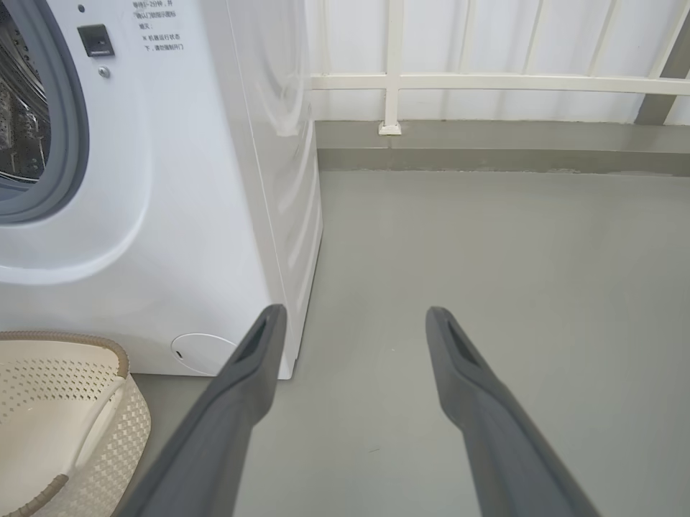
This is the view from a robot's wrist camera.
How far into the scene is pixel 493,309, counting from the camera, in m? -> Depth: 0.622 meters.
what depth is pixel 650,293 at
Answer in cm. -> I'd estimate 62.9 centimeters.
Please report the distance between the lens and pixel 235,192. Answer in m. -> It's about 0.318 meters away.
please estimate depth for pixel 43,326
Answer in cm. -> 47.1 centimeters.
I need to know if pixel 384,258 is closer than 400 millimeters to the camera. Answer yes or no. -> no
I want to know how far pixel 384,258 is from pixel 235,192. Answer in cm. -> approx 46.4 centimeters
